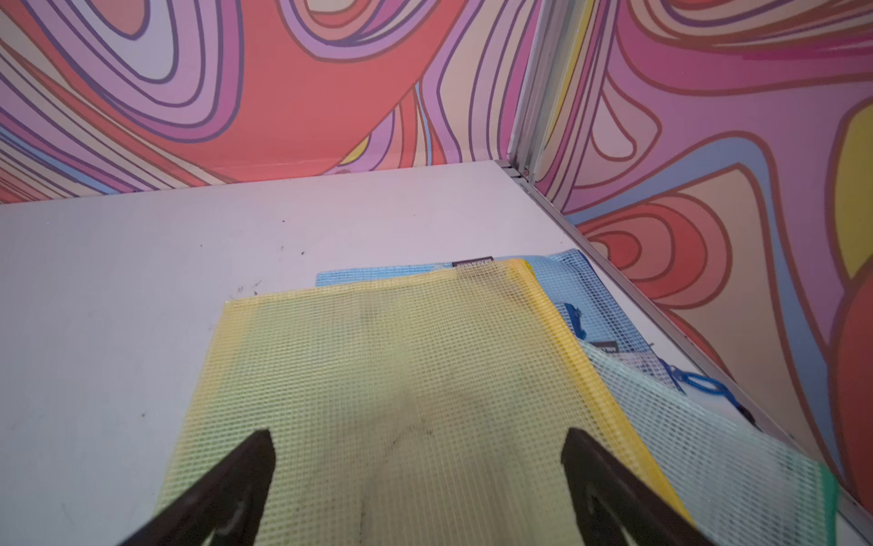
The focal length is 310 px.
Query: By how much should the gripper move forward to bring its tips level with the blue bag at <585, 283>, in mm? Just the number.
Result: 175
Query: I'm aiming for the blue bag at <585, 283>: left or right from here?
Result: right
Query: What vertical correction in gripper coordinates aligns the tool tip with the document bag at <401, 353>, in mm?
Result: 53 down
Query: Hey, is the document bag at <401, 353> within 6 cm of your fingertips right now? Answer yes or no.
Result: No
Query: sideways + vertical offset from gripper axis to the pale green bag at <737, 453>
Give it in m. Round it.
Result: 0.16 to the right, 0.07 down
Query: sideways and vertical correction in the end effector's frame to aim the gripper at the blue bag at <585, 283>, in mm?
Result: 136 to the right, 39 down
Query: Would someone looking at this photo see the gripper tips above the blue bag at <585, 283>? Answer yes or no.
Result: No
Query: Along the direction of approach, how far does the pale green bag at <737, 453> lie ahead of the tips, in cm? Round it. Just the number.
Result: 5
